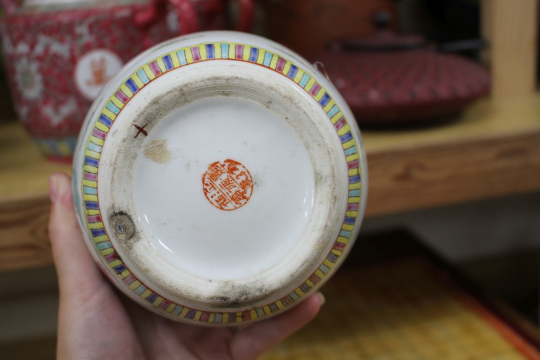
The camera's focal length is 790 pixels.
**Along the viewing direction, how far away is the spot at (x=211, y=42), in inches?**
It's about 14.7 in away.

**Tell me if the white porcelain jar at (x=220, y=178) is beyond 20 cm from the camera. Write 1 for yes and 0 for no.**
1

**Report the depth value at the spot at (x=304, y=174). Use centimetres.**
The depth is 38.0 cm.

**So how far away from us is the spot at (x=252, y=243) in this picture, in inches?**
The spot at (x=252, y=243) sits about 14.9 in away.

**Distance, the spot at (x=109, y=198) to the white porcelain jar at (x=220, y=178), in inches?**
Somewhere around 2.1 in.

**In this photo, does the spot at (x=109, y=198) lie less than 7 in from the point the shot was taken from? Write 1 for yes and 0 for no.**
0

